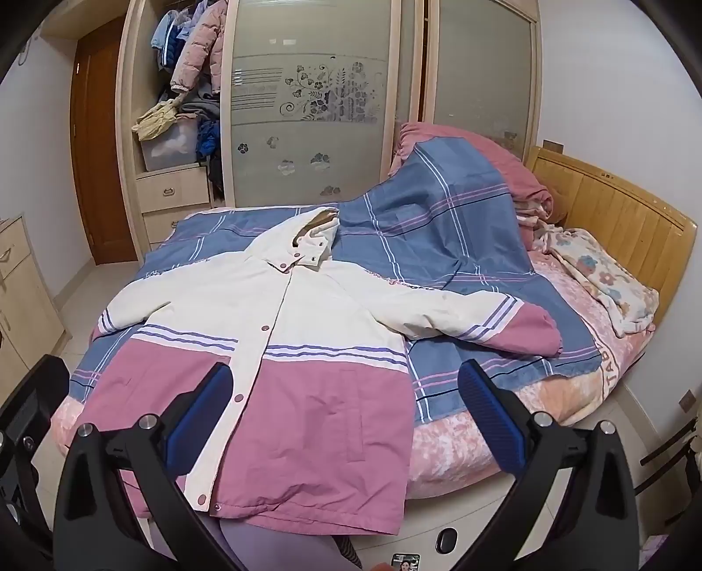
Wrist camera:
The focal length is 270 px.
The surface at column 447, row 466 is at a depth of 32.3 centimeters.
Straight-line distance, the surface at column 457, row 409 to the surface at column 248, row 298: 44.7 centimeters.
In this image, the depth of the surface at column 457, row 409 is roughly 37.4 centimeters.
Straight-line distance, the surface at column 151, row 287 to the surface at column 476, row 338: 71.0 centimeters.
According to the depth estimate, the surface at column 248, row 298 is 53.7 centimeters from the camera.
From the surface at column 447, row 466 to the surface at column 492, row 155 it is 104.2 centimeters.
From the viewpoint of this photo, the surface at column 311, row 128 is 105.8 centimeters away.
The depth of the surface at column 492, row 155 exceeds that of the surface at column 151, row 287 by 34.9 centimeters.
